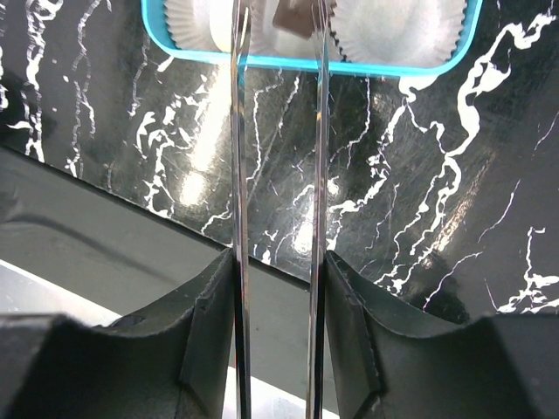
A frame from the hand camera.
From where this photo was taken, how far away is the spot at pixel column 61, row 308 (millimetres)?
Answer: 363mm.
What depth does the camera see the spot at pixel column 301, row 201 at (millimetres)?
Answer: 279mm.
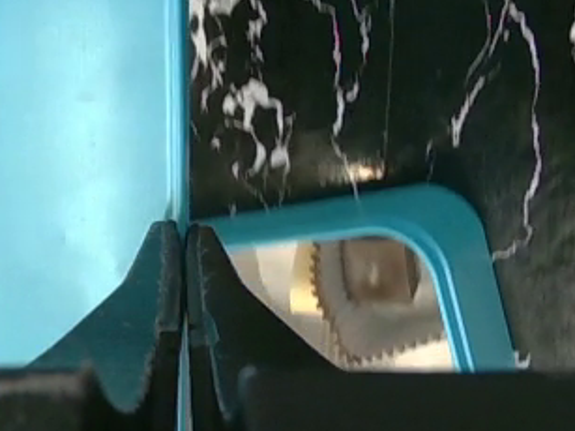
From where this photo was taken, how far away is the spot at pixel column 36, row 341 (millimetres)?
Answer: 158mm.
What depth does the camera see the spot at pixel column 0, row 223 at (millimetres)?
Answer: 146mm.
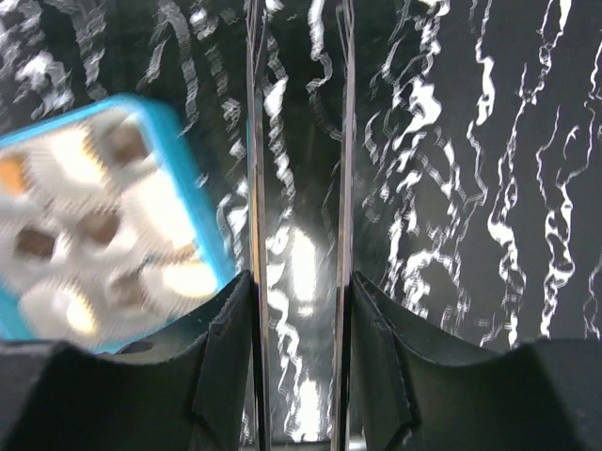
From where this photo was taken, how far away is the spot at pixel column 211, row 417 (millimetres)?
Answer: 78mm.
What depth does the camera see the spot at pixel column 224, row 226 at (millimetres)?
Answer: 334mm.
